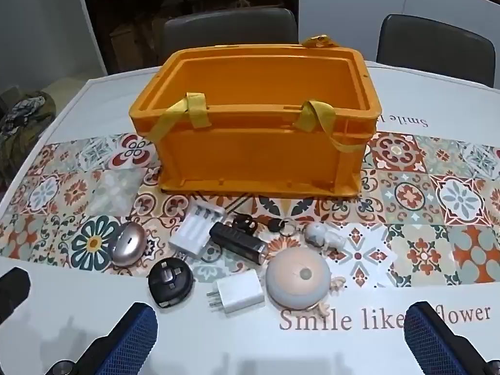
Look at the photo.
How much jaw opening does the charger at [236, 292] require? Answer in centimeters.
My estimate is 4 cm.
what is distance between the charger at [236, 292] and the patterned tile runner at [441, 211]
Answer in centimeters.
32 cm
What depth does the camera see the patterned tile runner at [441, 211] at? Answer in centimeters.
Somewhere near 40 cm.
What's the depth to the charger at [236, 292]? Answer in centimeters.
Roughly 32 cm.
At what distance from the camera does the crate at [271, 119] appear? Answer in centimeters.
Estimated at 31 cm.
